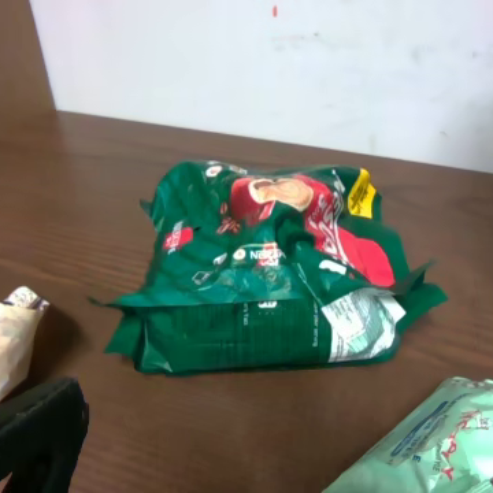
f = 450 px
To get the tool pointing straight at the pale green packet, which way do I go and by how much, in inches? Digits only. Use signs: + is right and down.

(3.5, 4.0)

hmm, the green Nescafe bag at x=284, y=288... left of my hand or right?

left

